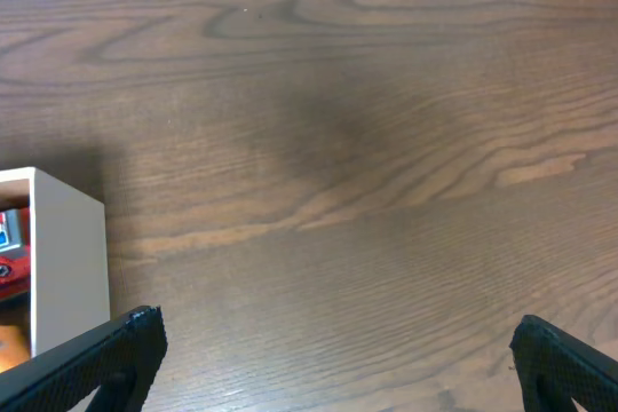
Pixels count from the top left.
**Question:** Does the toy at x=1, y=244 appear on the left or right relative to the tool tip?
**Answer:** left

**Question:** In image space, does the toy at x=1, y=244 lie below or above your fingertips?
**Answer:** above

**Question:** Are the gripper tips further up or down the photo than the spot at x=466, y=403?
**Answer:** up

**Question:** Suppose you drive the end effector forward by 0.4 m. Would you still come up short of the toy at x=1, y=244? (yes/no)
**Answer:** no

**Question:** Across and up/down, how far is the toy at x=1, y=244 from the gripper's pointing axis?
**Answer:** left 0.247 m, down 0.068 m

